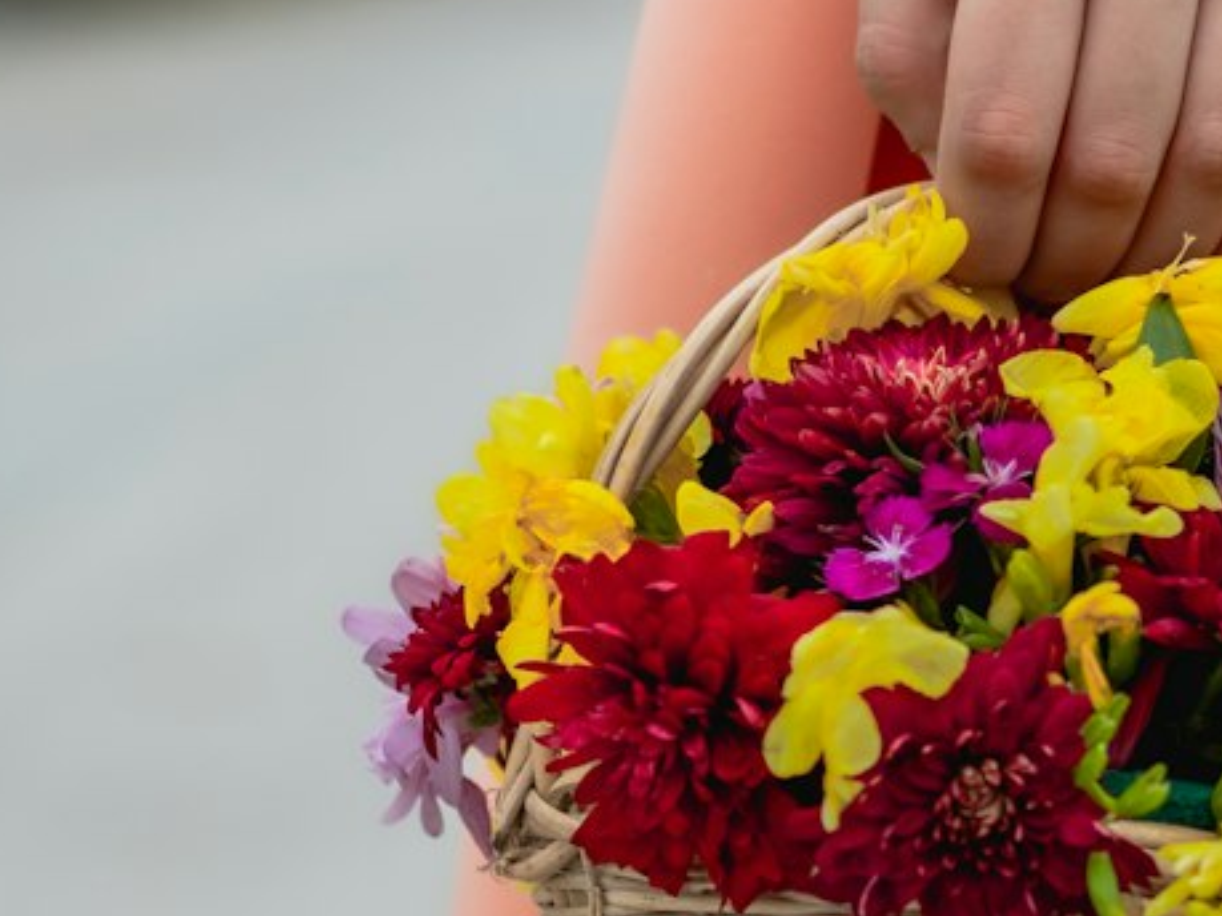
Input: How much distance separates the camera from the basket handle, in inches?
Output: 45.3 in
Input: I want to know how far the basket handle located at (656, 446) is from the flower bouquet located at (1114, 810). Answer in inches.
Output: 4.9 in
